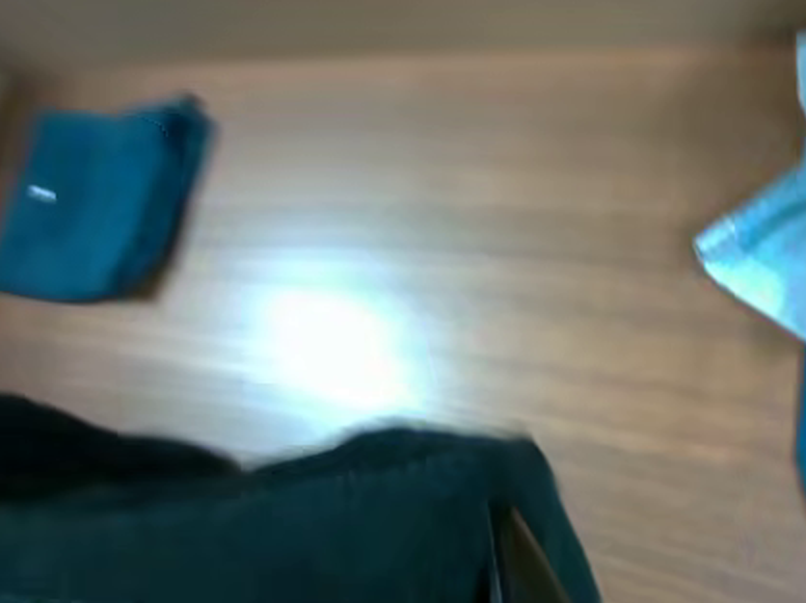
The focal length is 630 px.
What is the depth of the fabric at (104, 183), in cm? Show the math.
Real size ≈ 23.5 cm
Endpoints: (63, 301), (130, 112)
Apparent size = sqrt((130 - 63)^2 + (301 - 112)^2) = 201 px
Depth = focal length * real size / apparent size = 630 * 23.5 / 201 = 73.7 cm
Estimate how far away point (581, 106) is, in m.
0.613
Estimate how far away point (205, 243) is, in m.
0.704
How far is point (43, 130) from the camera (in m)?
0.781
